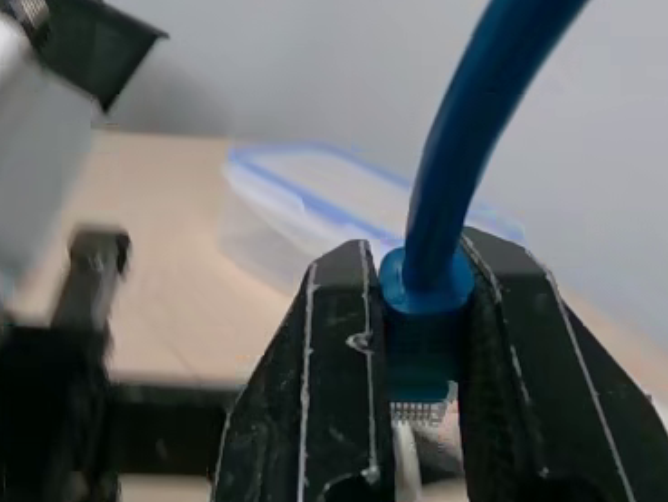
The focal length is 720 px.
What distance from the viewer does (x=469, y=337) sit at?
7.9 centimetres

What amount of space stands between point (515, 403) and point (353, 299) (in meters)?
0.02

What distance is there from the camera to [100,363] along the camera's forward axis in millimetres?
148

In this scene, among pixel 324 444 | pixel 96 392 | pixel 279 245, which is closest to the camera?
pixel 324 444

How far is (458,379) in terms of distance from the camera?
0.276ft

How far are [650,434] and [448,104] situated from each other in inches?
1.34

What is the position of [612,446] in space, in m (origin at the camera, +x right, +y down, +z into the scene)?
(0.024, 0.017, 0.062)

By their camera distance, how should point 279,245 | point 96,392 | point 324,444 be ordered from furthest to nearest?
point 279,245 > point 96,392 > point 324,444

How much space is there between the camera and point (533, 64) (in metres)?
0.06

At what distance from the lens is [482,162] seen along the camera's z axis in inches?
2.58

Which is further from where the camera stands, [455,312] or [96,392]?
[96,392]

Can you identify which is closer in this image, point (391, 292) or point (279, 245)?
point (391, 292)

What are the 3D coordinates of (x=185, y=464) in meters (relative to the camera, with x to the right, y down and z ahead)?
(-0.031, 0.045, 0.156)

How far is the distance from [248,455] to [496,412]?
0.075 ft

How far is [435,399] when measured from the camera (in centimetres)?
8.7

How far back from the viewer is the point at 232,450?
0.06m

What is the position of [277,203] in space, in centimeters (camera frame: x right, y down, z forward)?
(-3.6, -3.1, 46.5)

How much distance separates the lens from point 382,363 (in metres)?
0.07

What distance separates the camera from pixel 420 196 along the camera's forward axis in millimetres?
71

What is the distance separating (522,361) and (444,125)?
23 mm

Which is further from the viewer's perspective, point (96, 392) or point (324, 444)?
point (96, 392)

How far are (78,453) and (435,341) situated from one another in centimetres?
7.9

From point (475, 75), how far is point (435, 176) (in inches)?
0.44
